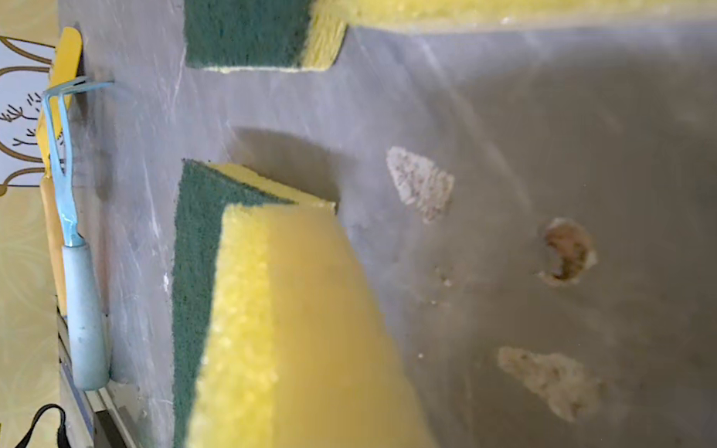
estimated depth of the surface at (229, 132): 19.4 cm
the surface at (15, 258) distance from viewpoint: 49.1 cm
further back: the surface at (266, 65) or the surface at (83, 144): The surface at (83, 144)
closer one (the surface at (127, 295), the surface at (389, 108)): The surface at (389, 108)
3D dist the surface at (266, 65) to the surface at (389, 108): 3.4 cm
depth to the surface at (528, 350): 10.2 cm
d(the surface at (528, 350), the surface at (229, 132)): 13.3 cm
